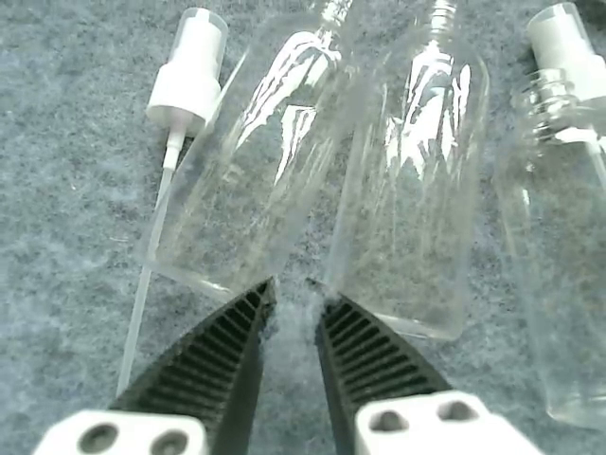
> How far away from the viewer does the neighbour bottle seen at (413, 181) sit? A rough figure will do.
It's about 6 in away.
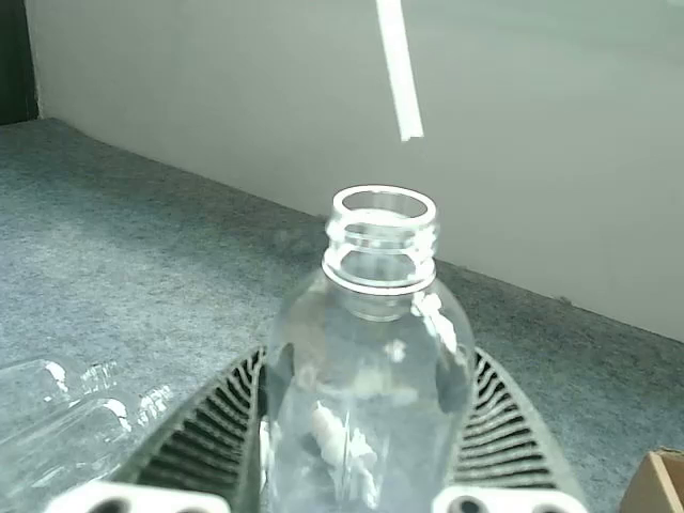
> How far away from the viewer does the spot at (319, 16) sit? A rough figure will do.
It's about 17 in away.
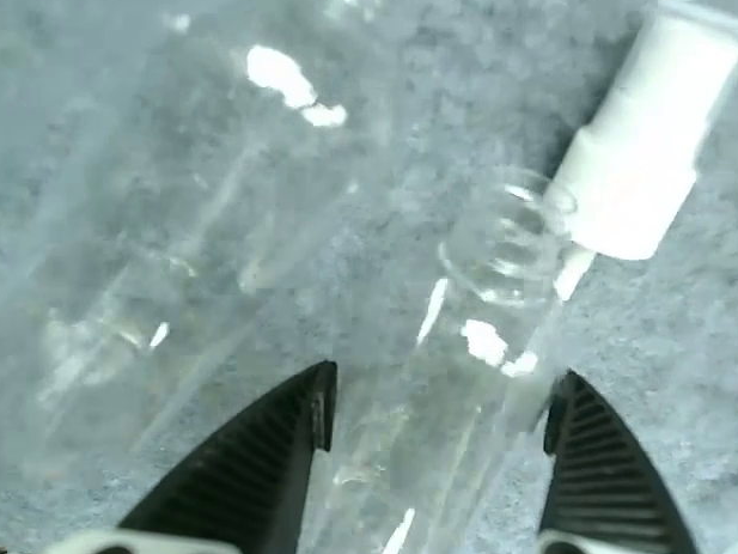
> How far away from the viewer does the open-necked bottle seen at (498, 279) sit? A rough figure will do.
It's about 5 in away.
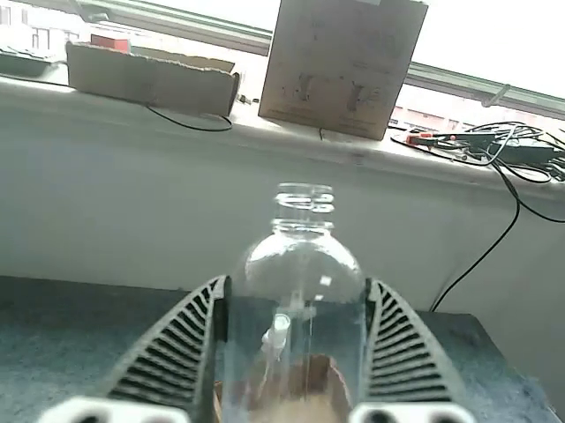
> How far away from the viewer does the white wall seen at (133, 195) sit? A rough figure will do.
It's about 20 in away.
